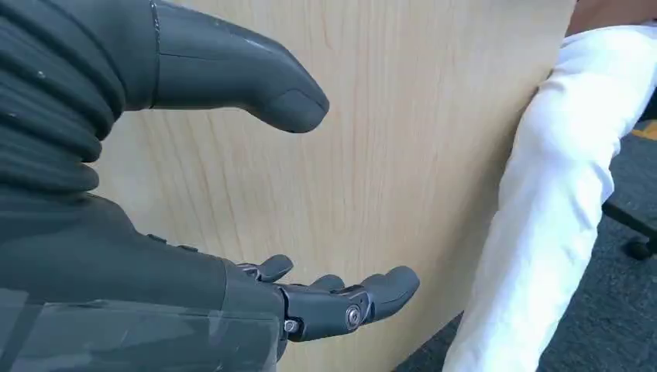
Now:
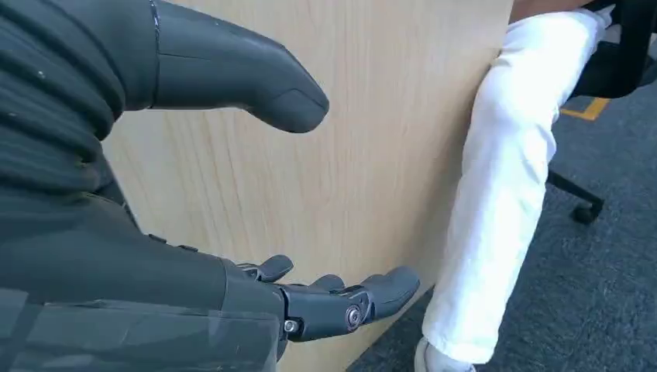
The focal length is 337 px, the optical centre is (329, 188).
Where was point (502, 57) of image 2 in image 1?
[553, 79]
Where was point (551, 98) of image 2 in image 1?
[611, 131]
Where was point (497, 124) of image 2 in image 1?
[542, 157]
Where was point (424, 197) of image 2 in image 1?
[453, 228]
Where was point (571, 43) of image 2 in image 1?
[642, 64]
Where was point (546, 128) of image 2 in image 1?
[603, 166]
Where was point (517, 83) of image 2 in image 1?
[571, 111]
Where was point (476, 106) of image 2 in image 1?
[518, 134]
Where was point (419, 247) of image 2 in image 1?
[444, 279]
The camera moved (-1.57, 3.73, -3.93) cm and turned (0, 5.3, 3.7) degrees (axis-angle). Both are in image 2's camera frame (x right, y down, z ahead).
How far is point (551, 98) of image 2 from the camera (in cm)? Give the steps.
In image 1: (611, 131)
Lens distortion: small
With the camera's turn undone = (611, 131) rotated by (0, -5.3, -3.7) degrees = (558, 119)
Parallax in y = 119 - 98 = 21 px
Pixels from centre = 119 - 188 = -69 px
Depth = (focal length · move down - pixels from centre · move ahead) / parallax = (337 · 3.73 - (-69) · (-3.93)) / 21 = (1257.01 - 271.17) / 21 = 985.84 / 21 = 46.9 cm
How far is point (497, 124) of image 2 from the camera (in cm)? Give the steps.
In image 1: (542, 157)
Lens distortion: small
With the camera's turn undone = (542, 157) rotated by (0, -5.3, -3.7) degrees = (498, 147)
Parallax in y = 147 - 124 = 23 px
Pixels from centre = 147 - 188 = -41 px
Depth = (focal length · move down - pixels from centre · move ahead) / parallax = (337 · 3.73 - (-41) · (-3.93)) / 23 = (1257.01 - 161.13) / 23 = 1095.88 / 23 = 47.6 cm
